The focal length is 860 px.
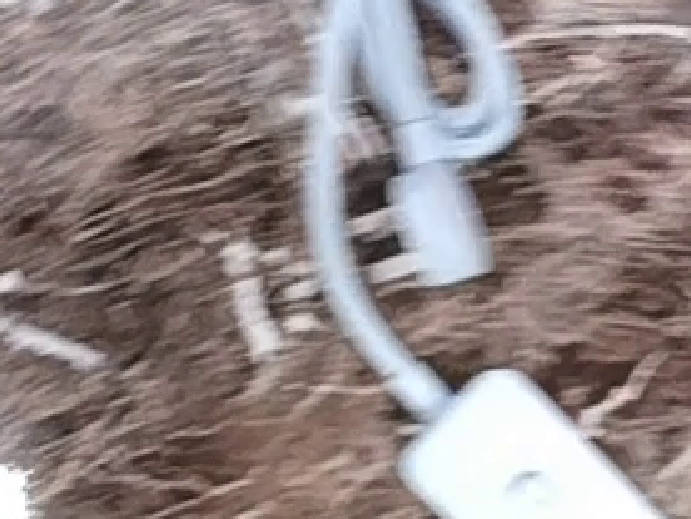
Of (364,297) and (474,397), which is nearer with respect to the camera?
(474,397)

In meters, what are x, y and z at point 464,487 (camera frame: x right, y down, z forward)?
(0.034, 0.065, 0.238)

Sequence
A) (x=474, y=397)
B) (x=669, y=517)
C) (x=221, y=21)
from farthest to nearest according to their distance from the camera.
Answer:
(x=221, y=21)
(x=669, y=517)
(x=474, y=397)

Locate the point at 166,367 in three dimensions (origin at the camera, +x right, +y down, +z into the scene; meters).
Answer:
(-0.057, 0.034, 0.268)

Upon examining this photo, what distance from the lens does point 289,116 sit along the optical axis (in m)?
0.286

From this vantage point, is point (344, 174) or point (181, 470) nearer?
point (181, 470)

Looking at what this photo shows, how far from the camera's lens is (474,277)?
0.913 ft

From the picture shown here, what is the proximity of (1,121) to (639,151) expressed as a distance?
0.732ft

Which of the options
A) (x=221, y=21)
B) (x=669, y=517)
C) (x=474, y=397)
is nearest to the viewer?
(x=474, y=397)

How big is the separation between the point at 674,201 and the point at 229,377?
6.45 inches

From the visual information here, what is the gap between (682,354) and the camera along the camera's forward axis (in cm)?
27.7

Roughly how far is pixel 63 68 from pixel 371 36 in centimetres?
10.8

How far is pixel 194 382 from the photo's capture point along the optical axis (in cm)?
26.7

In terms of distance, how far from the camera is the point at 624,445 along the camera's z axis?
0.270 m

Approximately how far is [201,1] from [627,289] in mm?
178

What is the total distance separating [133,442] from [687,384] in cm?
18.5

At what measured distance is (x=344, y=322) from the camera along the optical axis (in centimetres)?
27.3

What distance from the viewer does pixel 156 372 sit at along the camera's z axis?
26.7 cm

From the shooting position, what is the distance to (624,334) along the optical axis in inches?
10.91

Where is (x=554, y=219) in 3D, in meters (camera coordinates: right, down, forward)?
(0.070, -0.014, 0.283)

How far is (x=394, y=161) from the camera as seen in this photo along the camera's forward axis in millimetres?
284

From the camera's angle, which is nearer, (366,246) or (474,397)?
(474,397)

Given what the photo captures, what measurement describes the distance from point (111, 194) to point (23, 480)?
0.098 meters
